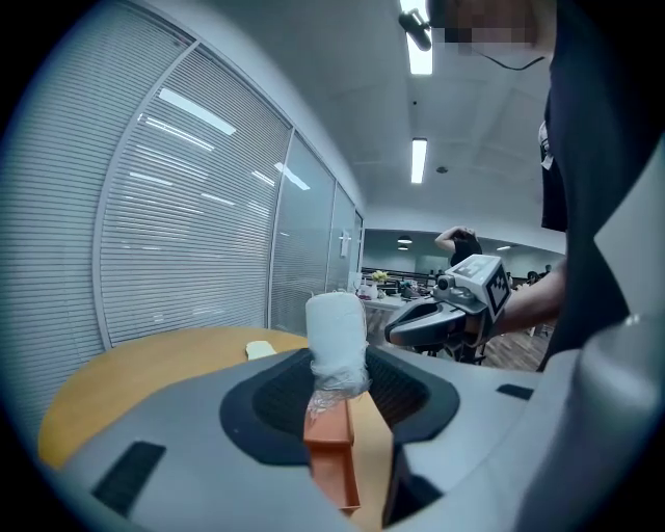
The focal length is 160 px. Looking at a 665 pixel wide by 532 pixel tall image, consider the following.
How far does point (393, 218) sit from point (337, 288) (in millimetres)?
2459

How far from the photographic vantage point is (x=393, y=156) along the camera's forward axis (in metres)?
2.68

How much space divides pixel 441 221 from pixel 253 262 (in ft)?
13.49

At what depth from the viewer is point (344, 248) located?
9.413 ft

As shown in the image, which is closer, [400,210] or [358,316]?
[358,316]

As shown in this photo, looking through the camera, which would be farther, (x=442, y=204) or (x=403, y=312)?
(x=442, y=204)

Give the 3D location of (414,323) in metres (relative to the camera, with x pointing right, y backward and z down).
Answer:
(0.100, -0.182, 0.071)

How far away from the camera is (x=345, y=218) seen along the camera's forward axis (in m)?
2.74

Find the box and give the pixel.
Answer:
(331,442)

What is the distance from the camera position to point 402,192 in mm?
3675

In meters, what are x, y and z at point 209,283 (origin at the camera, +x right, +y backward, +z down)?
(-0.742, -0.767, 0.086)

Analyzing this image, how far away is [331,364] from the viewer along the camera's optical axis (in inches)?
3.77

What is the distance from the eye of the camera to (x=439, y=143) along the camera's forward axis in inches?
85.64

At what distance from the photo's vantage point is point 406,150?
7.955 feet

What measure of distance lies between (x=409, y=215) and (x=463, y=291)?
13.501ft

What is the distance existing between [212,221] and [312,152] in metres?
1.42

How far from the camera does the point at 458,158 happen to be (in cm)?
233.8

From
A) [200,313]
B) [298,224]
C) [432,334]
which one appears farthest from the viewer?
[298,224]
